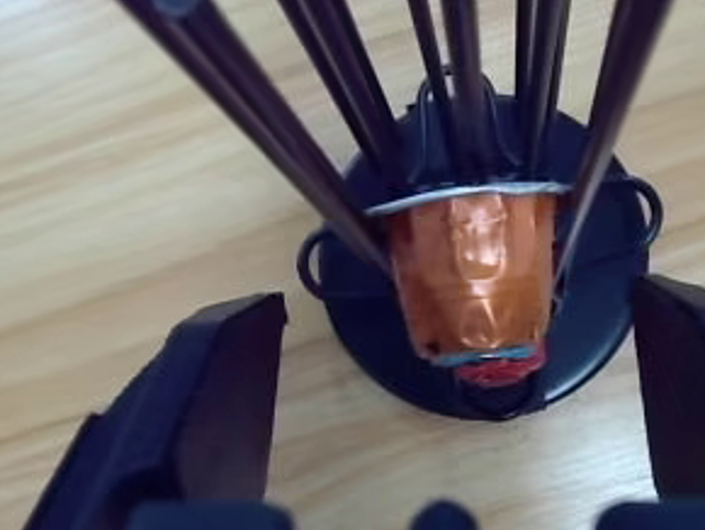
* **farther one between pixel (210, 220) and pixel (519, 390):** Pixel (210, 220)
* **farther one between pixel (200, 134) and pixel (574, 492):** Pixel (200, 134)
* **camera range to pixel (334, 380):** 0.248m
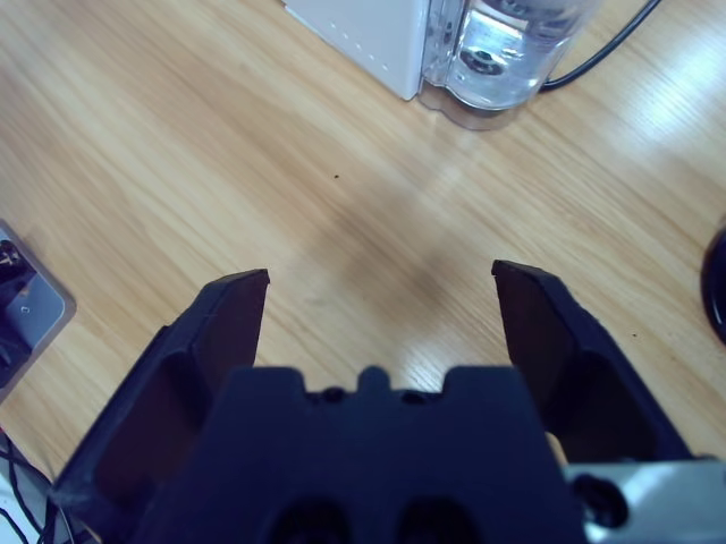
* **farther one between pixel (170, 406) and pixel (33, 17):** Pixel (33, 17)
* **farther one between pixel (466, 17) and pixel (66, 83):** Pixel (66, 83)
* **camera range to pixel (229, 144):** 0.249m
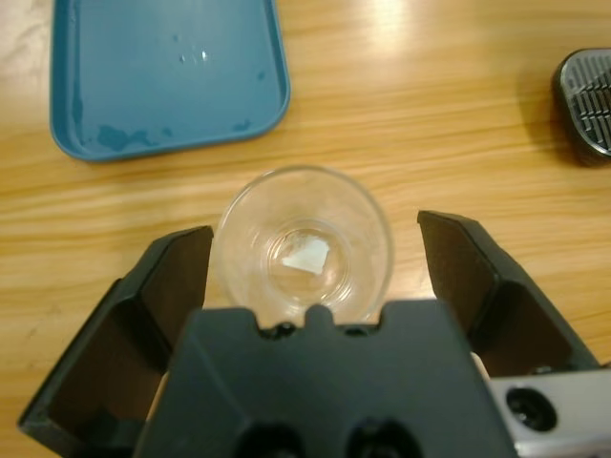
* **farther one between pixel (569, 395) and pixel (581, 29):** Pixel (581, 29)
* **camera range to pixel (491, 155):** 0.206m
